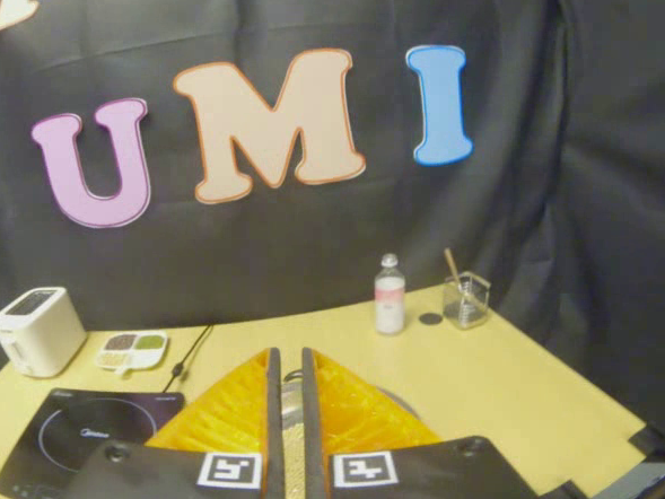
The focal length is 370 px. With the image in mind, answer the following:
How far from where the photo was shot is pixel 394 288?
0.705 meters

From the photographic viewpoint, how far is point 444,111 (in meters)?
0.715

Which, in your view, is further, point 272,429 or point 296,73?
point 296,73

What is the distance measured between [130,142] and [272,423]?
0.708m

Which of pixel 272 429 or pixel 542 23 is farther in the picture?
pixel 542 23

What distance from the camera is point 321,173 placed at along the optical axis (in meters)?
0.718

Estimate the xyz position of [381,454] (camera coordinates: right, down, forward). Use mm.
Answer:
(14, 57, 75)

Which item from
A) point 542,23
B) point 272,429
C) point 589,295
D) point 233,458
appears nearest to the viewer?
point 233,458

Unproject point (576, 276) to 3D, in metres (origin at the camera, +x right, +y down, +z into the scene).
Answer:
(0.687, 0.109, 0.850)

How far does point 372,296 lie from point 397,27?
70.1 cm

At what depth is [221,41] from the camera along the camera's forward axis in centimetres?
56.6

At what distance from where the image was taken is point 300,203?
739 mm

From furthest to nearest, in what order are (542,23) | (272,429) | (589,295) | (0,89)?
(589,295), (542,23), (0,89), (272,429)

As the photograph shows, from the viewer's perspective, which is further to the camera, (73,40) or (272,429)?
(73,40)

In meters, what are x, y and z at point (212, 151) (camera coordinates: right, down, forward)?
(-0.232, -0.214, 0.653)

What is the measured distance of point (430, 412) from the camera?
0.509 metres

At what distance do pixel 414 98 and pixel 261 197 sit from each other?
40.3 cm

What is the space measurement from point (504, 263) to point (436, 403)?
1.825 feet

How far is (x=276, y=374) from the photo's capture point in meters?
0.124

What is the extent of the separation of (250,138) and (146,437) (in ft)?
2.047

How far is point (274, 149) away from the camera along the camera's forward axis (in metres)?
0.677

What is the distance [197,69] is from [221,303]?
579mm

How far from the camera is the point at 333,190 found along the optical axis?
2.432ft
